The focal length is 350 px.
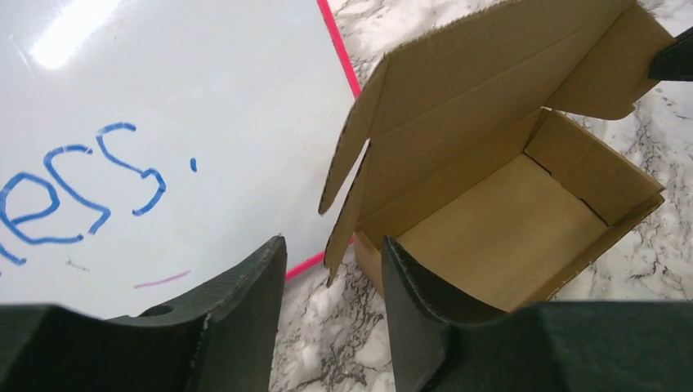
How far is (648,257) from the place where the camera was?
0.26m

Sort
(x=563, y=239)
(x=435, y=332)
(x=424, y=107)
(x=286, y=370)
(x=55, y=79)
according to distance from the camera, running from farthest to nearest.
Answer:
(x=563, y=239) > (x=286, y=370) > (x=55, y=79) > (x=424, y=107) > (x=435, y=332)

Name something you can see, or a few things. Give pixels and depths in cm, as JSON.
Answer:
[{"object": "box", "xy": [490, 220], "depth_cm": 27.4}]

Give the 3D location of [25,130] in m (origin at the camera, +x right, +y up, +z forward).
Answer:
(-0.150, 0.032, 0.162)

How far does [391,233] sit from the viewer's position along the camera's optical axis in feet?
0.85

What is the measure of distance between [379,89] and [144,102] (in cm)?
13.1

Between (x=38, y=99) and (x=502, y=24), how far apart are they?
7.94 inches

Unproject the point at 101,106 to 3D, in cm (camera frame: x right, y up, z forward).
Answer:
(-12.1, 4.6, 17.1)

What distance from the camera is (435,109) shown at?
0.15 m

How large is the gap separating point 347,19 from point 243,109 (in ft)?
0.90

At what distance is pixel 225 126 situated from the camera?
0.19 metres

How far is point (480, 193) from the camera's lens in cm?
28.6

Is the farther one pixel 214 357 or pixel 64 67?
pixel 64 67

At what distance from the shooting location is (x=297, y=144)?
21.0 cm

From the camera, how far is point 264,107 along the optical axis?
0.20 metres

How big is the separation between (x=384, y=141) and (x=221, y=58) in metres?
0.10

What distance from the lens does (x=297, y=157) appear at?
0.696 feet

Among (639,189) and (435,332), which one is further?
(639,189)
